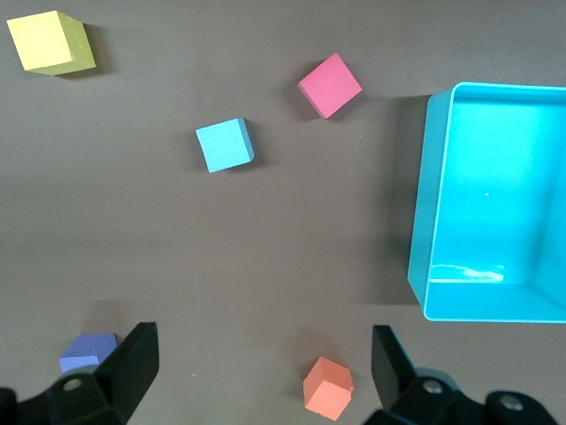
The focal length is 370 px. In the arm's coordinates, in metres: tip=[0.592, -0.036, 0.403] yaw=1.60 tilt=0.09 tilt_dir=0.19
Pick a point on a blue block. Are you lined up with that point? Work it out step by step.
Blue block: pixel (226, 144)
Where the gripper would land: (278, 185)
Offset right in the image ≈ -0.067 m
Offset up in the image ≈ 0.067 m
Image right, in the arm's axes = (cos(yaw), sin(yaw)) = (cos(1.60), sin(1.60)) = (-0.029, 1.000)
Image up, in the arm's axes = (-sin(yaw), cos(yaw)) = (-1.000, -0.029)
Move = offset right × image right + offset up × image up = -0.067 × (-0.029, 1.000) + 0.067 × (-1.000, -0.029) = (-0.065, -0.069) m
Target = tip + move = (0.592, -0.036) + (-0.065, -0.069) = (0.527, -0.105) m
Distance to move = √((-0.065)² + (-0.069)²) = 0.095 m
Lined up (within 0.02 m)? 0.095 ≥ 0.02, so no
